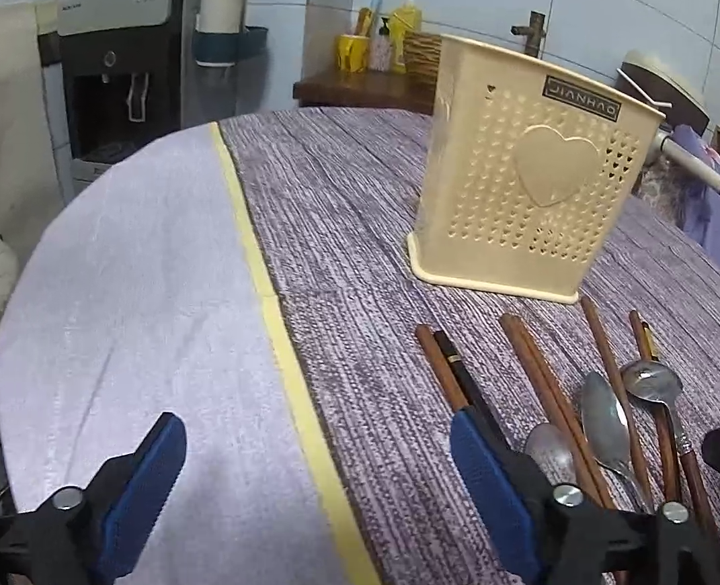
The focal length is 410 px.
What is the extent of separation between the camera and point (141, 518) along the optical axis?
7.1 cm

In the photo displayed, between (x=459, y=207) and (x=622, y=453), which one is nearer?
(x=622, y=453)

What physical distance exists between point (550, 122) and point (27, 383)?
30.9 centimetres

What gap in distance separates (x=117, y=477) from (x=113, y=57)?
0.840m

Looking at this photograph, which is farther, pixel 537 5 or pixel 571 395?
pixel 537 5

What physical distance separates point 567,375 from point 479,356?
59mm

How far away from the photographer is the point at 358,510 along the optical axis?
145 mm

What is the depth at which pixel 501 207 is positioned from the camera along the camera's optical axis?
239 millimetres

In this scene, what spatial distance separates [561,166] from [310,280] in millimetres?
169

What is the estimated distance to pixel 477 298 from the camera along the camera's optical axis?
10.41 inches

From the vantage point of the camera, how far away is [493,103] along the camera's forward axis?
194mm

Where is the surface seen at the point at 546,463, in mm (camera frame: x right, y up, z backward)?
(84, -73, -157)

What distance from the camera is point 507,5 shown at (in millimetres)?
939

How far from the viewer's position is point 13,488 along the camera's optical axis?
0.368ft

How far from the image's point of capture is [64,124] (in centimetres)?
70.1

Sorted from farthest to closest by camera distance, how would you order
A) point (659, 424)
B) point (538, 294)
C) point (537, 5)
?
1. point (537, 5)
2. point (538, 294)
3. point (659, 424)

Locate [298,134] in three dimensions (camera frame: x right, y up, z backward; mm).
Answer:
(-72, 193, -474)

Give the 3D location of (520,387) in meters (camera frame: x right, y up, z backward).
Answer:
(0.088, -0.050, -0.208)

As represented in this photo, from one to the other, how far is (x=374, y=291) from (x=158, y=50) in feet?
2.183

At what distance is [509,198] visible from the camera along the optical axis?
233 millimetres

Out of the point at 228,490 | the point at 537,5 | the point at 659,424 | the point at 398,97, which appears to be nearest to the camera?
the point at 228,490

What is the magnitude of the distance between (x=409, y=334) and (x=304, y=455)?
0.315 ft

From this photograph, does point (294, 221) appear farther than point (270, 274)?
Yes
